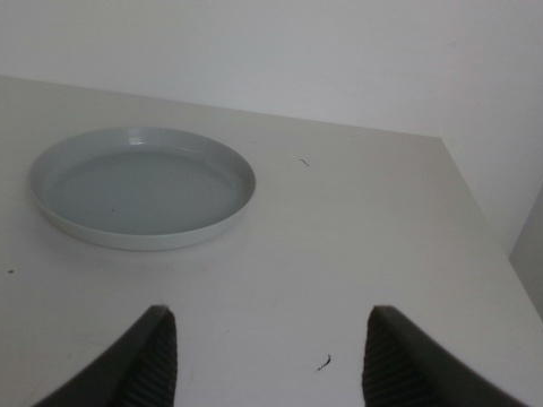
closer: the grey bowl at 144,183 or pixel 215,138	The grey bowl at 144,183.
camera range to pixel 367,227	0.44 metres.
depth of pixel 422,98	0.61 metres.
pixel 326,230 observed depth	0.43 metres.
